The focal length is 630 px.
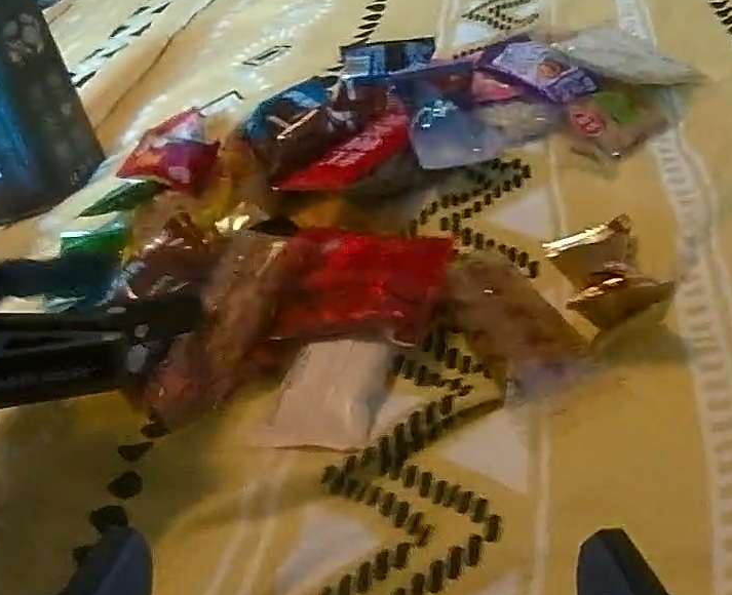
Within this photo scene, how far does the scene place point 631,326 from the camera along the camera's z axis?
0.235 meters

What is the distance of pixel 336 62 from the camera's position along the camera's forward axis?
502 mm

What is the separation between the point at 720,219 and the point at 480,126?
0.441 ft

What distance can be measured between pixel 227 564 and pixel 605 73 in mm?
327

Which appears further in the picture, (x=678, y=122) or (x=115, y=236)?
(x=115, y=236)

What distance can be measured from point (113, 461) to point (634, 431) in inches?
8.46

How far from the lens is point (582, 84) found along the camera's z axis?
1.111 feet

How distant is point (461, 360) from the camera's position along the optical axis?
246 mm

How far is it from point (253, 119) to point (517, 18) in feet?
0.843

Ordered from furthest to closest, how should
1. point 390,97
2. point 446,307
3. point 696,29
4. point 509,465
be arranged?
1. point 696,29
2. point 390,97
3. point 446,307
4. point 509,465

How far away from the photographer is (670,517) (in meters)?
0.175

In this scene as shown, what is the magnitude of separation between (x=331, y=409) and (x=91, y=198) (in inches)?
11.30

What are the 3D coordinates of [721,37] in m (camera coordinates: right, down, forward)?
(0.262, -0.203, 0.390)

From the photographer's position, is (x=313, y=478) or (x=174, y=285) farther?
(x=174, y=285)

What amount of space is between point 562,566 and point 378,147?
225mm

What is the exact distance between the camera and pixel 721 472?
18.0cm

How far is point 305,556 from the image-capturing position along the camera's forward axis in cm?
19.8

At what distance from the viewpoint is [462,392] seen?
0.767 feet

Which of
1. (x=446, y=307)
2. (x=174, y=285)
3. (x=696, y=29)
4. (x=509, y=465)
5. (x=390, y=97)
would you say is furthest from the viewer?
(x=696, y=29)

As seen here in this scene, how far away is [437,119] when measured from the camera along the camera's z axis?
0.332 metres

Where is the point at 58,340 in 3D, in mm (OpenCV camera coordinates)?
(-106, 12, 199)

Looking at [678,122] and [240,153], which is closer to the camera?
[678,122]

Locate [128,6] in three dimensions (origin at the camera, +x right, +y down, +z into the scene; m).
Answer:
(-0.383, -0.493, 0.915)
